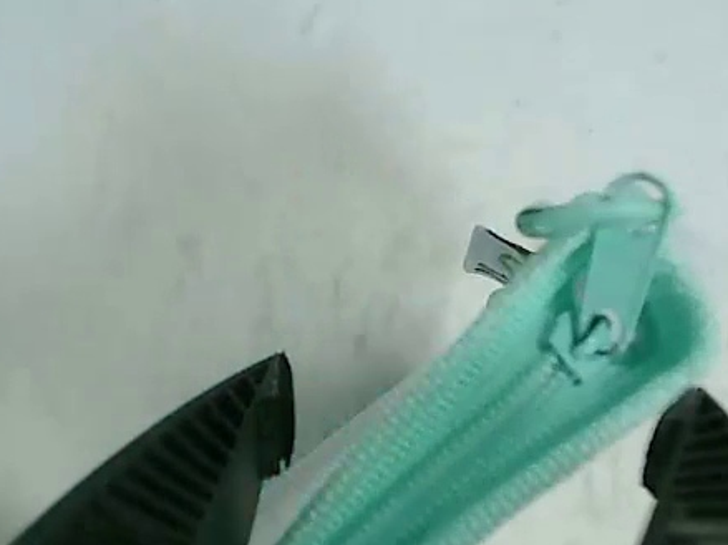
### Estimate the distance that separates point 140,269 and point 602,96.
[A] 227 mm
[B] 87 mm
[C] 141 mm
[A]

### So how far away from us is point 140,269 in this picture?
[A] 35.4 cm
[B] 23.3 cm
[A]

